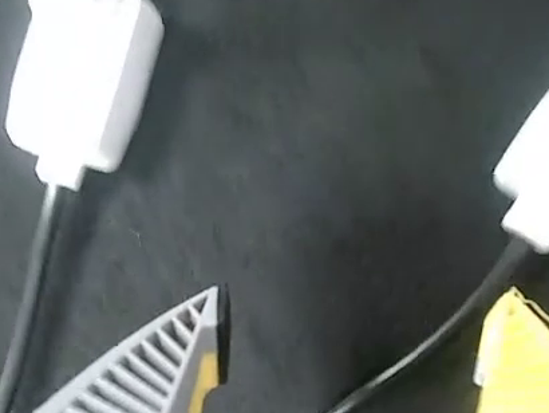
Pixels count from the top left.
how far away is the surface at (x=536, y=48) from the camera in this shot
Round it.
Roughly 15 centimeters
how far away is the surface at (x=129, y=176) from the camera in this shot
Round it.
Roughly 17 centimeters
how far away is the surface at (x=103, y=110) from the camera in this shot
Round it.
Roughly 16 centimeters
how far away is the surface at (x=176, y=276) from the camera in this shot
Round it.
Roughly 16 centimeters
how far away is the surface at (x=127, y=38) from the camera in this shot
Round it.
Roughly 16 centimeters
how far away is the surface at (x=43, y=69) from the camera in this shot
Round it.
Roughly 16 centimeters
